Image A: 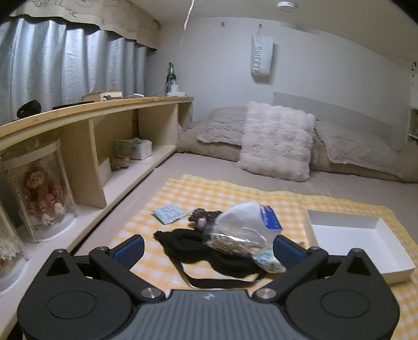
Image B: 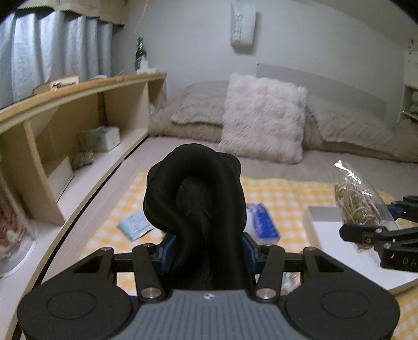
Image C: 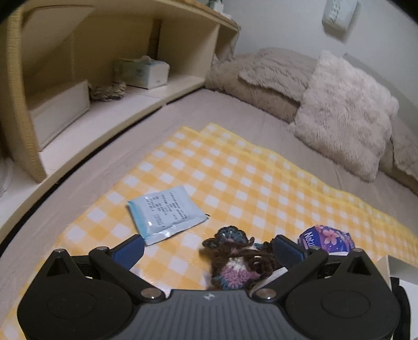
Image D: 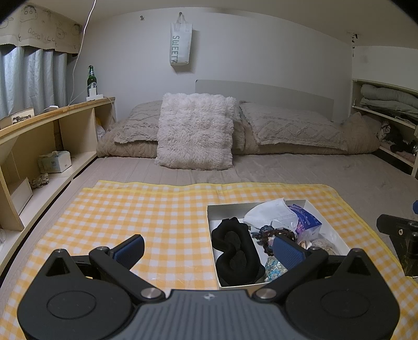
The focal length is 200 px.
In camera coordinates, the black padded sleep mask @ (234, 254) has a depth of 16.6 inches.
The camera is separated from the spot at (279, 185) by 29.5 inches.
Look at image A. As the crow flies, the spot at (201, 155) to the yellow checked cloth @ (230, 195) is 17.6 inches.
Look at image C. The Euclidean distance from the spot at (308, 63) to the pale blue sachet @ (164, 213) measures 32.0 inches.
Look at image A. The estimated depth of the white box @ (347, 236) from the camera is 19.3 inches.
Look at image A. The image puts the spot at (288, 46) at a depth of 40.2 inches.
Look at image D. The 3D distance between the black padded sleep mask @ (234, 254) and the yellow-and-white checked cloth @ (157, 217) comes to 10.5 inches.
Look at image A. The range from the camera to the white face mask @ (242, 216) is 18.5 inches.
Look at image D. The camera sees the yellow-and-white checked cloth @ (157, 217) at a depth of 22.4 inches.
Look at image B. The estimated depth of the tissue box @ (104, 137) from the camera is 26.3 inches.
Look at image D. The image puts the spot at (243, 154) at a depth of 42.4 inches.
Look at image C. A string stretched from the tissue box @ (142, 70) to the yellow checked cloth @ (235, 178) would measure 16.8 inches.
